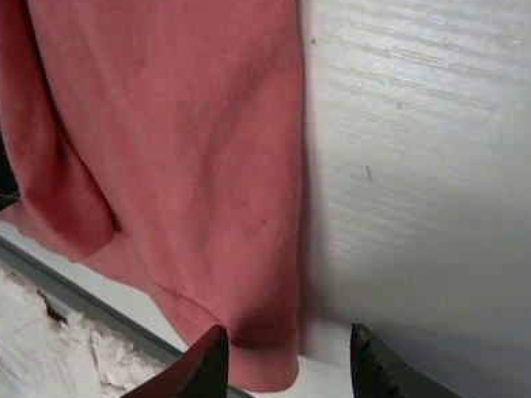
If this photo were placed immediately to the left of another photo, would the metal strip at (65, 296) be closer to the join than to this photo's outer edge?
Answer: no
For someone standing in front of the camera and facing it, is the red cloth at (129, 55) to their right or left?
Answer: right
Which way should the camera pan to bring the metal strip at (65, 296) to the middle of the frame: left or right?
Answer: left
